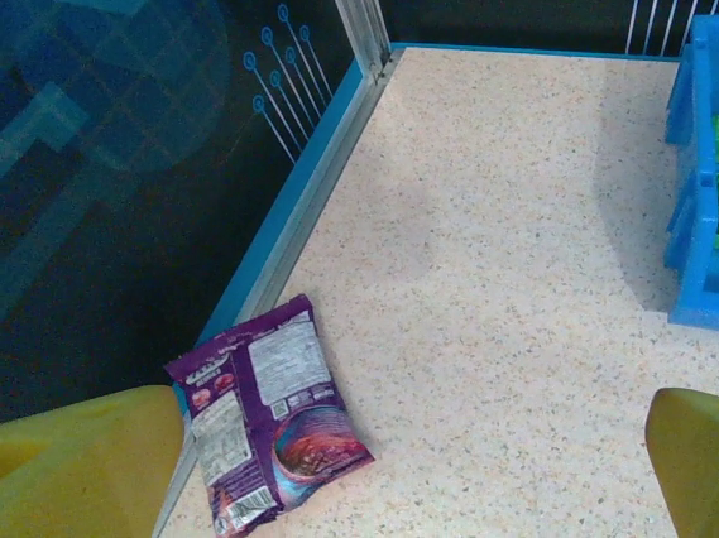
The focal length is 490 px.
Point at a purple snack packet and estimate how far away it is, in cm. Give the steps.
Position in the image: (272, 418)
Opposite edges: (222, 333), (303, 502)
Span in the image = sqrt((303 - 222)^2 + (502 - 333)^2) = 187 px
Actual span: about 15.8 cm
Depth = focal length * actual span / span in the image = 490 * 15.8 / 187 = 41.4 cm
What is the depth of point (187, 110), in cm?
42.1
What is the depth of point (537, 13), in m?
0.564
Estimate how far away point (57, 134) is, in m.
0.325
